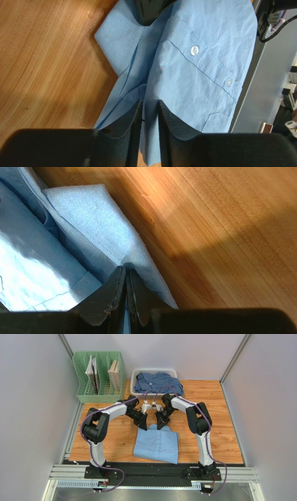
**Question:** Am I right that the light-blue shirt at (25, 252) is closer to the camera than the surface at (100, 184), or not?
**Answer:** no

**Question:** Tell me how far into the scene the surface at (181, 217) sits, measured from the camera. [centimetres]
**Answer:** 10.2 cm

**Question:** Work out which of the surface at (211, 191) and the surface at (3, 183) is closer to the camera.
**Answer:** the surface at (211, 191)

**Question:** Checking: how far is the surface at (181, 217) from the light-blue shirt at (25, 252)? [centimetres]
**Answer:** 11.9 cm

